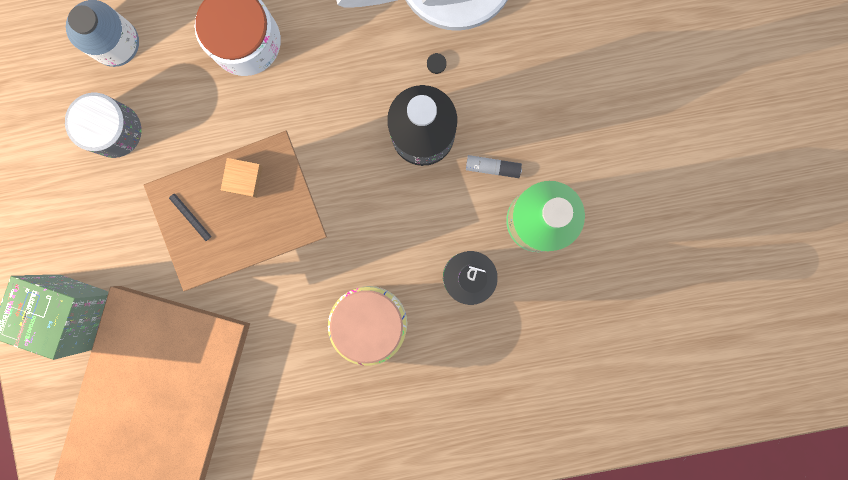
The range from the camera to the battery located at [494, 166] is 1.89 m.
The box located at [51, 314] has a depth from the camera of 1.68 m.
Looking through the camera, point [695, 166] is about 1.91 m away.
